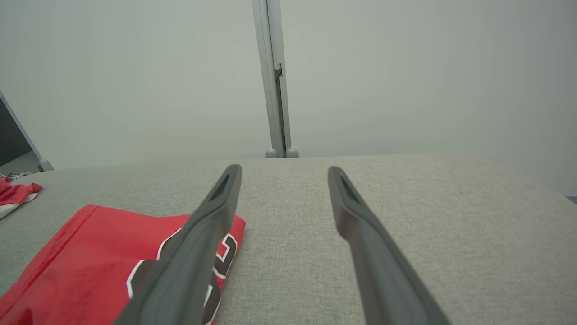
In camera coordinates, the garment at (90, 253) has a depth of 8 inches.
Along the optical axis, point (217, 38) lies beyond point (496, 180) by 11 inches.
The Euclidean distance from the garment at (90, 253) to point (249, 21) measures 23 inches.
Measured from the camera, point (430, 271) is 8 inches away.
